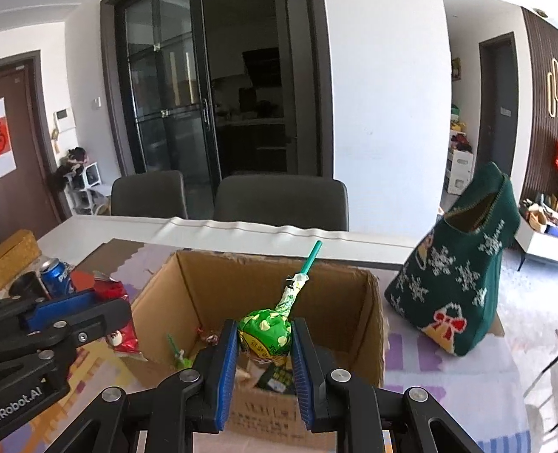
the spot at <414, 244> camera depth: 56.8cm
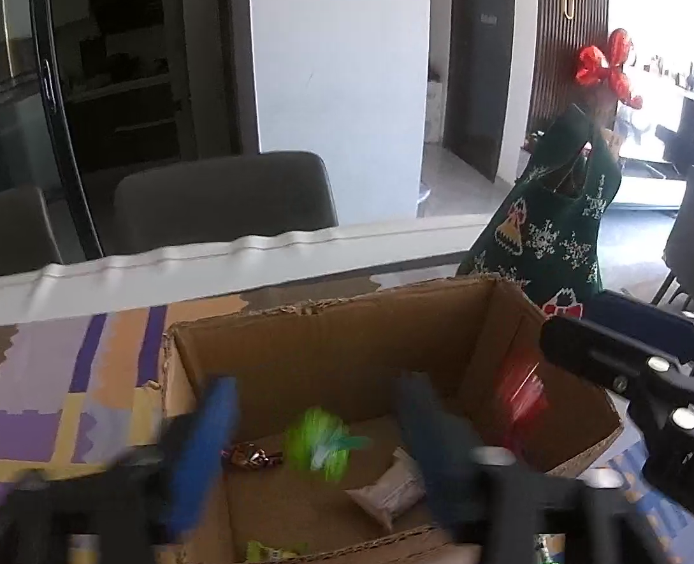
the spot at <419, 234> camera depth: 61.8cm
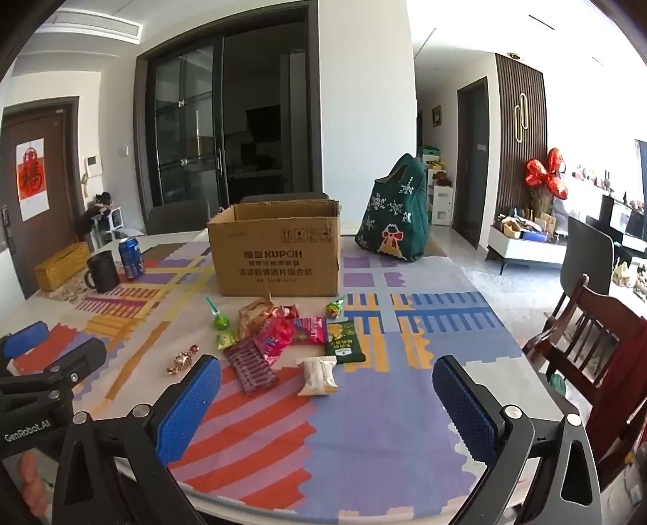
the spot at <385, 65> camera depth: 120.7cm
